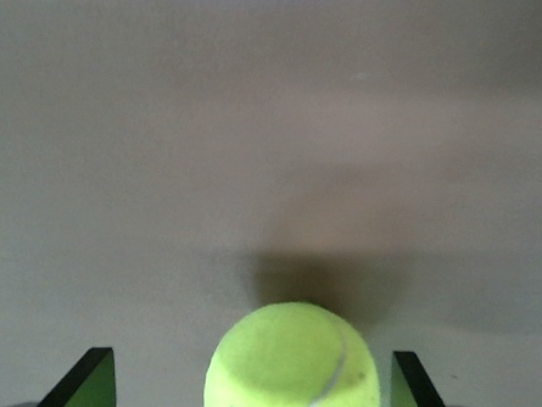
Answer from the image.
Prompt: I want to know how far the spot at pixel (x=394, y=66) is from the camera.
Response: 5.7 inches

Prompt: I want to know how far the spot at pixel (x=221, y=182) is from the camera.
Response: 7.3 inches

Prompt: I want to know how far the spot at pixel (x=478, y=15) is from the camera.
Response: 5.1 inches

Prompt: I want to know how far the spot at pixel (x=240, y=350) is from the camera.
Response: 6.4 inches

